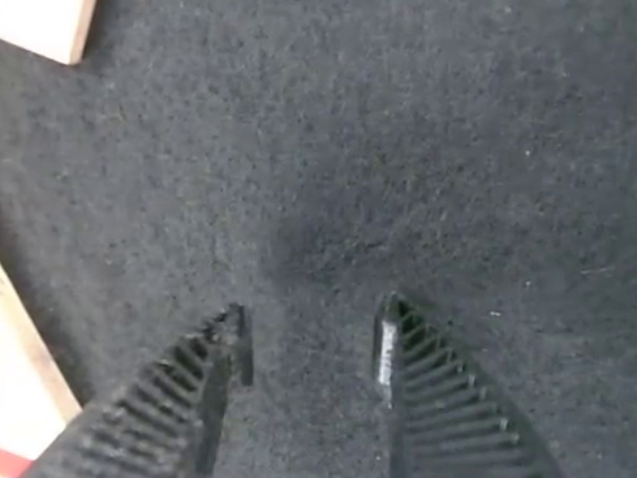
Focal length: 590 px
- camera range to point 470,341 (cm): 13.2
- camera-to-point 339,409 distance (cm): 13.6
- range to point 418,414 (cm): 9.3
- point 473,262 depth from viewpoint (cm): 12.6
